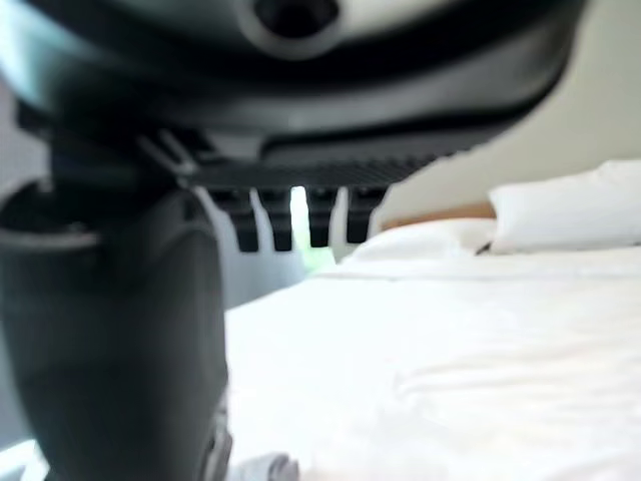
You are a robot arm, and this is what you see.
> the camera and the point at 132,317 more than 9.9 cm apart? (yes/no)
no
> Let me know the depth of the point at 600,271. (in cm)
70.6 cm
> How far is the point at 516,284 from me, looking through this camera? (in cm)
76.5 cm
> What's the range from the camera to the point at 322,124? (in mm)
56 mm
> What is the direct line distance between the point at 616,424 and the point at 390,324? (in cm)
43.9 cm
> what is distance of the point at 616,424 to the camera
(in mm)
318 mm
